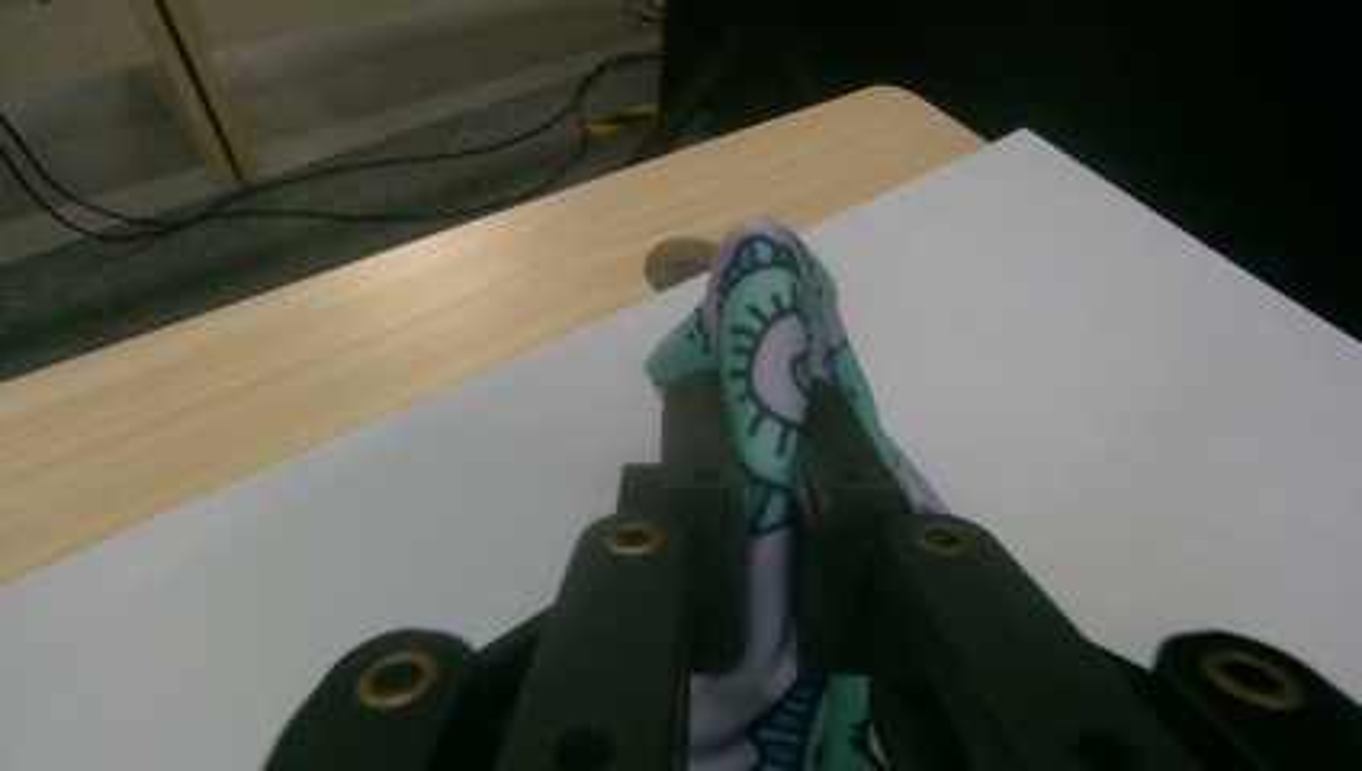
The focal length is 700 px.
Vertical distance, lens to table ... 24.1 cm.
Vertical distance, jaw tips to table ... 14.7 cm.
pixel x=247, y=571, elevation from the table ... 2.4 cm.
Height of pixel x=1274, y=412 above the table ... 2.4 cm.
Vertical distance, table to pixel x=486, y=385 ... 2.3 cm.
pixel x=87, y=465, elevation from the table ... 0.0 cm.
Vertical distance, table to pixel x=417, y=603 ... 2.4 cm.
